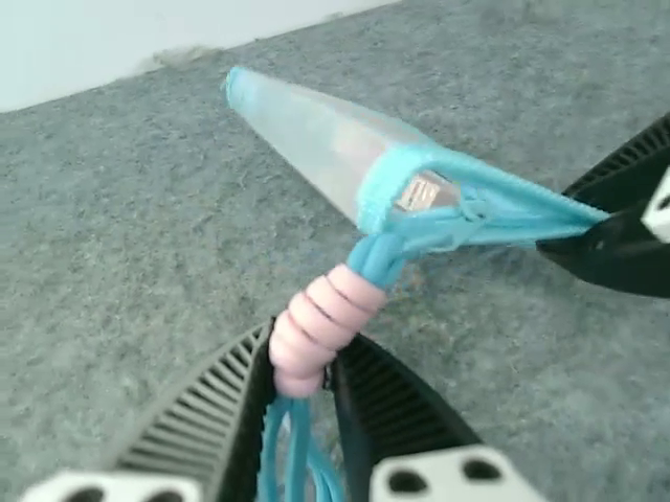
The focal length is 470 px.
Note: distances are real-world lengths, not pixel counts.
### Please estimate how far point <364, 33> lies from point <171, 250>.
11 in

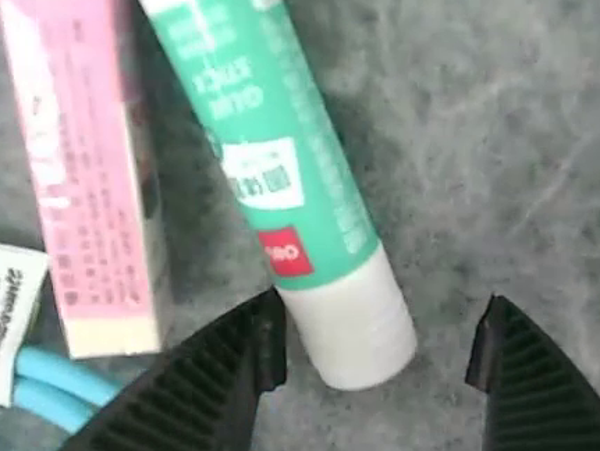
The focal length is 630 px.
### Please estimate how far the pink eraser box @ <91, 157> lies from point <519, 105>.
3 in

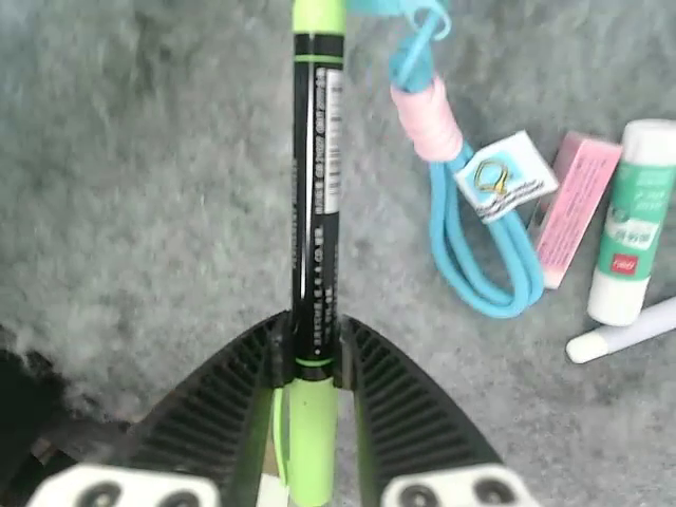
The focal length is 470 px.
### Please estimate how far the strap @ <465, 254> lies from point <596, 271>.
2 in

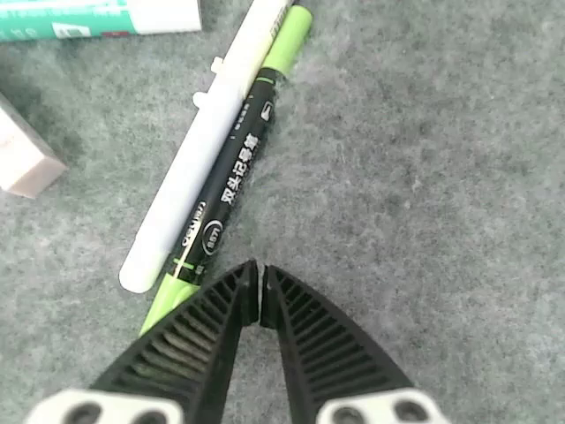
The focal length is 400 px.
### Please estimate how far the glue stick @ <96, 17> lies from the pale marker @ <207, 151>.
2 in

